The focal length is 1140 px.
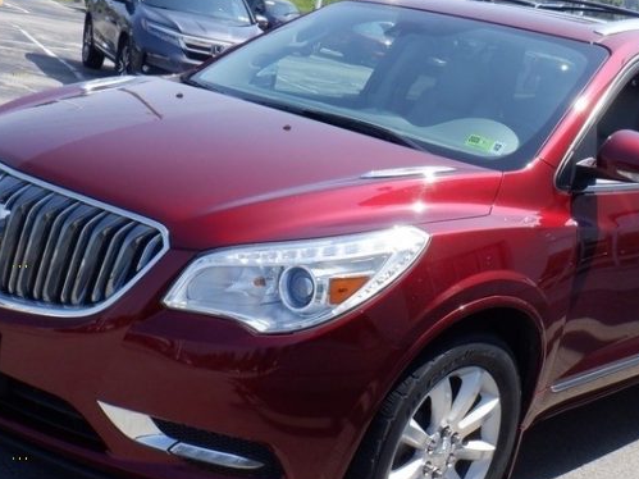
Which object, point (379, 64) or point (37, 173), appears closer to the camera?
point (37, 173)

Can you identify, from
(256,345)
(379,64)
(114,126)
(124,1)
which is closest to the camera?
(256,345)

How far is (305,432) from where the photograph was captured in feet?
10.3

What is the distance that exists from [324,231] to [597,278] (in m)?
1.33

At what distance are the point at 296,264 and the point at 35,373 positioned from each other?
2.65 ft

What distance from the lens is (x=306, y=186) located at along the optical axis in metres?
3.41

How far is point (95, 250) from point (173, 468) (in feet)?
2.11

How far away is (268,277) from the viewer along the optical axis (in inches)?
123

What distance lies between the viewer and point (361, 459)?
10.9ft

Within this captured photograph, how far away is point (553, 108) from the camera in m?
4.15

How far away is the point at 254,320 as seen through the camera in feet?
10.1

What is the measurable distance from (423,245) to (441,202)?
0.24m

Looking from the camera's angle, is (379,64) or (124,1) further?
(124,1)

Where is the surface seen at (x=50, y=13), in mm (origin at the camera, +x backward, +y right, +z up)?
(-28883, -6663, 5602)

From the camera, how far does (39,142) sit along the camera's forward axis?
12.0 ft

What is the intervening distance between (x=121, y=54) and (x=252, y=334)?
13.2 meters

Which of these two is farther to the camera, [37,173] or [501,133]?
[501,133]

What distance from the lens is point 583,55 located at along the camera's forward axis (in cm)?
442

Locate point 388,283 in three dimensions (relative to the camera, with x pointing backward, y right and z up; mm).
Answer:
(-3236, 197, -126)

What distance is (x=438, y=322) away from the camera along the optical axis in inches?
132

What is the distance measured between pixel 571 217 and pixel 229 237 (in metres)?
1.39

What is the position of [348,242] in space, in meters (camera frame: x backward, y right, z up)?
(-3.24, 0.08, -0.01)

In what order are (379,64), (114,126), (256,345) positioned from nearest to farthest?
(256,345) < (114,126) < (379,64)
